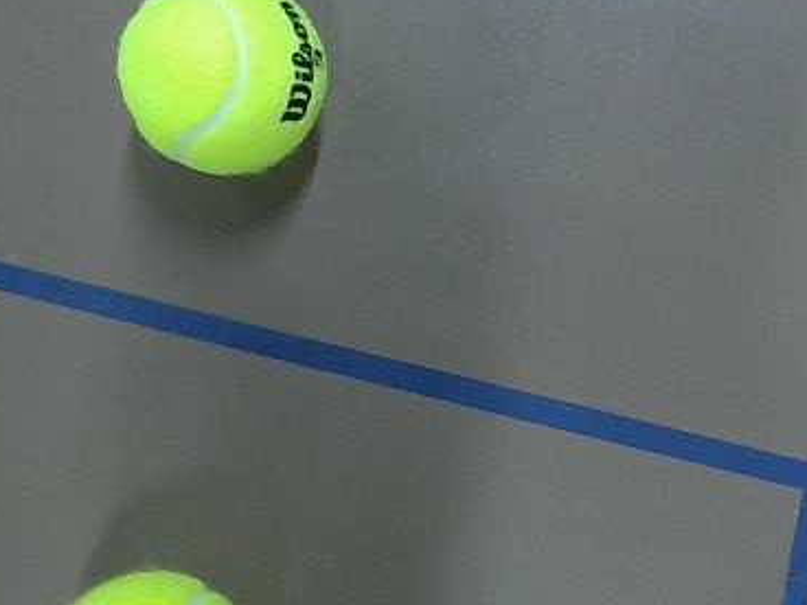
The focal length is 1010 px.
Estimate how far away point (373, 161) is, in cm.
37.7
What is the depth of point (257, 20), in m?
0.324
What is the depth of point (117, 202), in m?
0.374
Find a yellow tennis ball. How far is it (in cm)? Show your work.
Position in the image: (220, 64)
Endpoints: (127, 24), (313, 117)
Size in the image = √((313 − 127)² + (117 − 24)²) = 208 px
True size ≈ 6.6 cm
Distance = focal length × true size ÷ size in the image = 1010 × 6.6 ÷ 208 = 32.0 cm
